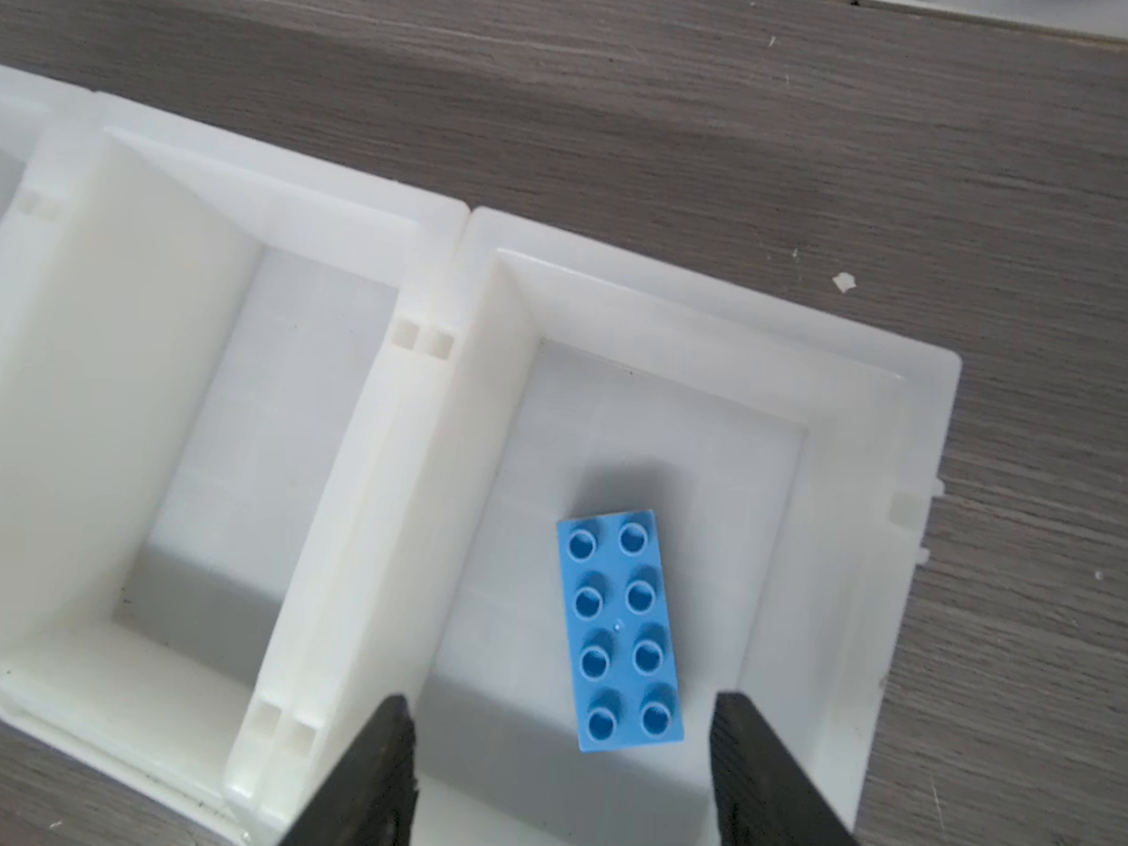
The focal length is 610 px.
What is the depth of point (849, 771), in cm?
12.4
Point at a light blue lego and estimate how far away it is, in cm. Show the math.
Pixel: (619, 628)
Endpoints: (568, 637), (669, 626)
Size in the image = √((669 - 568)² + (637 - 626)²) = 102 px
True size ≈ 3.1 cm
Depth = focal length · true size / size in the image = 610 · 3.1 / 102 = 18.5 cm
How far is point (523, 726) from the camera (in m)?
0.199
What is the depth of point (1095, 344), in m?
0.211
